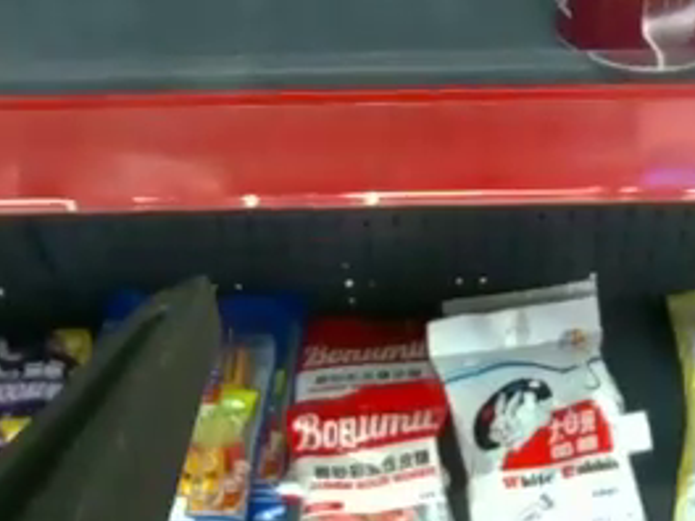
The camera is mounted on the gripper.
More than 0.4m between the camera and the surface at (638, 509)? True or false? true
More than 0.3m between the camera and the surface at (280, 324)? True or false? true
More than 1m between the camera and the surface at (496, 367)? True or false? false
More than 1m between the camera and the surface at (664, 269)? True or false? false
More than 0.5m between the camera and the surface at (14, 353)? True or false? true
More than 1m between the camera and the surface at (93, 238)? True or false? false
